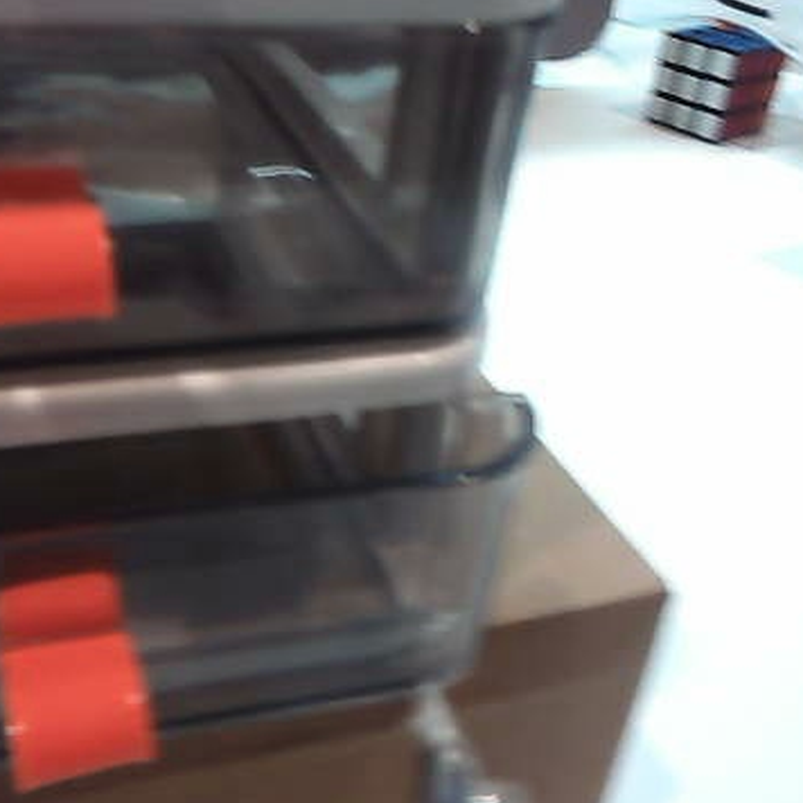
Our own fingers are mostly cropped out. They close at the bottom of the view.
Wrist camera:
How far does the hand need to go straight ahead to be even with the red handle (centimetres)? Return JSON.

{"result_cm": 2.9}

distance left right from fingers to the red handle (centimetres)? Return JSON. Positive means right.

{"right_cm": -1.7}

